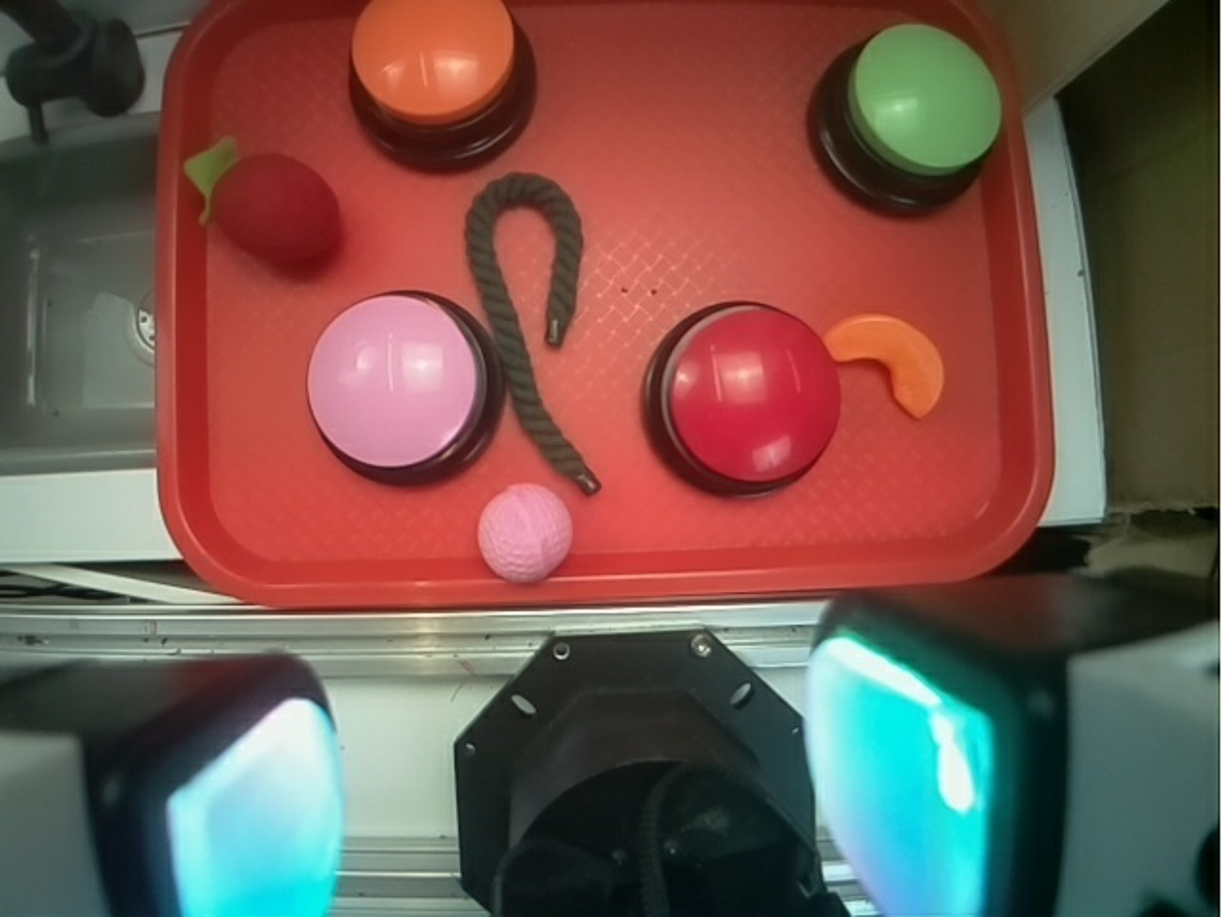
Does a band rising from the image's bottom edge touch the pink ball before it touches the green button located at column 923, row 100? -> yes
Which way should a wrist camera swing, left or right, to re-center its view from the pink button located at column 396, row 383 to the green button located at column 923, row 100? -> right
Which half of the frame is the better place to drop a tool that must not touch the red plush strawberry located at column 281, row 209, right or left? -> right
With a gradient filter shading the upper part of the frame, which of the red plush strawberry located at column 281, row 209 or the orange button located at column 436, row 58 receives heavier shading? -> the orange button
